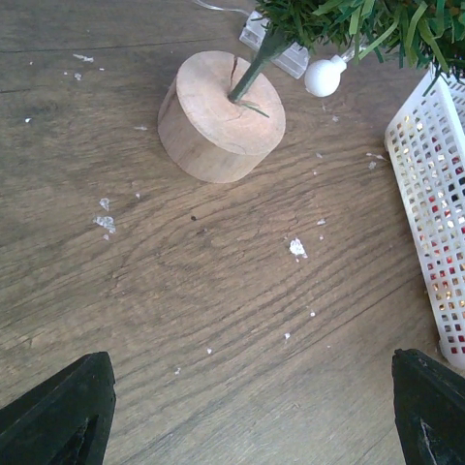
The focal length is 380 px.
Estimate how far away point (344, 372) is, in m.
0.322
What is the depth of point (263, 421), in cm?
27.4
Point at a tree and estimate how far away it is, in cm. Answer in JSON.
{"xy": [382, 23], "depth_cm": 18.8}
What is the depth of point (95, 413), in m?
0.084
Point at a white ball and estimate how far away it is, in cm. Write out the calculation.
Position in the image: (324, 77)
Opposite edges: (308, 66), (339, 81)
Apparent span = √((339 − 308)² + (81 − 66)²) = 34 px
Actual span ≈ 1.5 cm
Depth = focal length × actual span ÷ apparent span = 380 × 1.5 ÷ 34 = 16.8 cm
